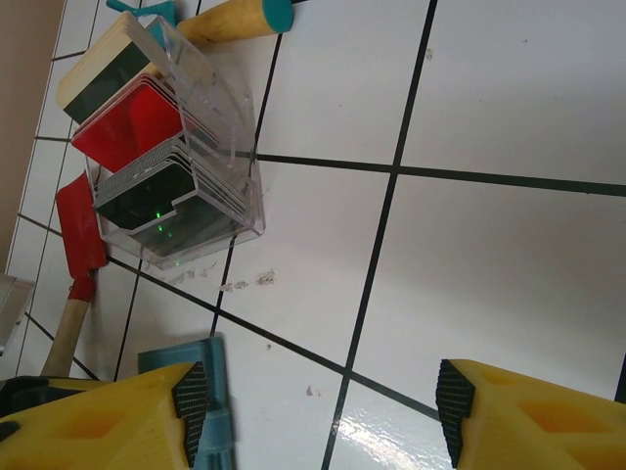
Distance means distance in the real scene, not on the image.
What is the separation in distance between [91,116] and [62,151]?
0.781 ft

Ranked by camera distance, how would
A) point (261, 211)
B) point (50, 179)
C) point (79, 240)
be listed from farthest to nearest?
point (50, 179) > point (79, 240) > point (261, 211)

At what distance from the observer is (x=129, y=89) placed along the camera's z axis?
20.9 cm

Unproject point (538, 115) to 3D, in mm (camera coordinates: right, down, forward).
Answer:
(89, -49, 150)

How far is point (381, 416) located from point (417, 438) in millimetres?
17

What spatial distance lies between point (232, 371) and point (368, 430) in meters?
0.093

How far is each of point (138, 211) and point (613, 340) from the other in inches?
9.18

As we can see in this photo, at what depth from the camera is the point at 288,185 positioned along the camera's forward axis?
8.79 inches

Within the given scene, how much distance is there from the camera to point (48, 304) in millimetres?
400

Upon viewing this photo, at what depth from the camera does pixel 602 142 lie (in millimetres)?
137

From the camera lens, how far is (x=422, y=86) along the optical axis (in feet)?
0.593

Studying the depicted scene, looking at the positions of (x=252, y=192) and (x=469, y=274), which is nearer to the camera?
(x=469, y=274)

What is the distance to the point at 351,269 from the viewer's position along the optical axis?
19.1 centimetres

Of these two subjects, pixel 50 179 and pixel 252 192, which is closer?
pixel 252 192

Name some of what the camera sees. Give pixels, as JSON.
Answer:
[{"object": "clear slotted rack", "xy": [176, 166]}]

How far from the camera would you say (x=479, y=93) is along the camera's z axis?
0.164 metres

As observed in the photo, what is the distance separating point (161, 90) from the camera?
0.209 metres

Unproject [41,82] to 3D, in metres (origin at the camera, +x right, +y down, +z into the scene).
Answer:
(-0.366, -0.211, 0.516)
